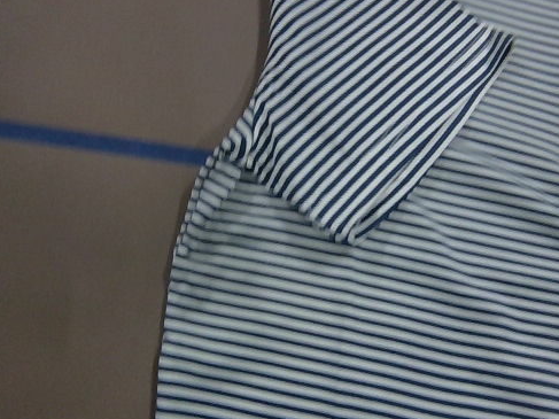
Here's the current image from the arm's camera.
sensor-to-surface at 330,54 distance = 29.5 cm
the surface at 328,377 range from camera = 25.6 cm
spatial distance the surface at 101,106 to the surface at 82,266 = 8.4 cm
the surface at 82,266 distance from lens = 26.0 cm
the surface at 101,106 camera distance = 27.9 cm
